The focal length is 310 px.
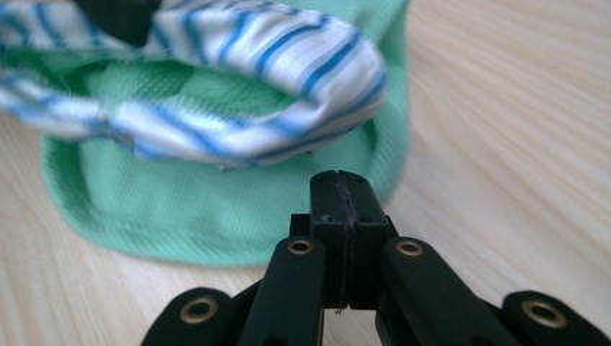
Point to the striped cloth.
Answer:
(238, 80)

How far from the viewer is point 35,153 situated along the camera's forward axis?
0.531 ft

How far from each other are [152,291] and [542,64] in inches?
8.19

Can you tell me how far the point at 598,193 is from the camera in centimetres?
12.4

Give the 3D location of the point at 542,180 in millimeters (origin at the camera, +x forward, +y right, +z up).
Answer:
(129, 99, -3)

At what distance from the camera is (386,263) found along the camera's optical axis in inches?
2.63

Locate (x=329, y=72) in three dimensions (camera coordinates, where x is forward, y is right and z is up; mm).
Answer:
(77, 6, 25)

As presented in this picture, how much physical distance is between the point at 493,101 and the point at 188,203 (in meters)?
0.146

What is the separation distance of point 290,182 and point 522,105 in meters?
0.115

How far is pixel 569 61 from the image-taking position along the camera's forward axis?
15.2 cm

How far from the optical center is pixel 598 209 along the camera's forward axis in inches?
4.79

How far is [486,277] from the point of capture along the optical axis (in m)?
0.116

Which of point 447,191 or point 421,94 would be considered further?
point 421,94

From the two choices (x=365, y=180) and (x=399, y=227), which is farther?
(x=399, y=227)

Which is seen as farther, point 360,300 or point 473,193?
point 473,193

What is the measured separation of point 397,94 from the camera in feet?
0.500

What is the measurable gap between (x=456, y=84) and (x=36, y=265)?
21.0 cm

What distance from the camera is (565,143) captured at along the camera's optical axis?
135 millimetres
